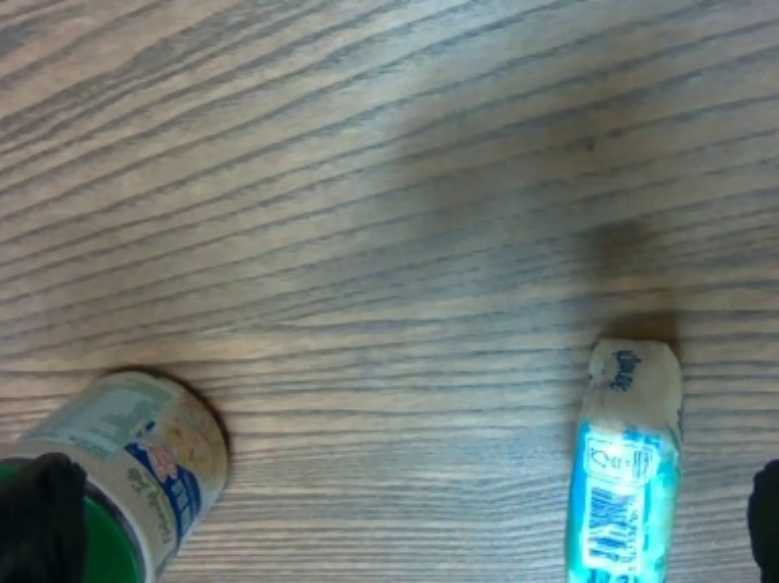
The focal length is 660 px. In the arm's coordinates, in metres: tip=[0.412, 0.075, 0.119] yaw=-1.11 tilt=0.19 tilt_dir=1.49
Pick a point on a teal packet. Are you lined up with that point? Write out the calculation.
Teal packet: at (629, 427)
Spot straight below the gripper: (499, 233)
Gap right in the image ≈ 0.038 m
Gap up in the image ≈ -0.033 m
Image right, in the arm's axes = (cos(yaw), sin(yaw)) = (cos(-1.11), sin(-1.11)) = (0.445, -0.896)
Image up, in the arm's axes = (-sin(yaw), cos(yaw)) = (0.896, 0.445)
Move = gap right × image right + gap up × image up = 0.038 × (0.445, -0.896) + (-0.033) × (0.896, 0.445) = (-0.013, -0.049) m
Goal = tip + move = (0.412, 0.075) + (-0.013, -0.049) = (0.399, 0.026) m
Distance to move = √((-0.013)² + (-0.049)²) = 0.051 m
Lined up (within 0.02 m)? 0.051 ≥ 0.02, so no
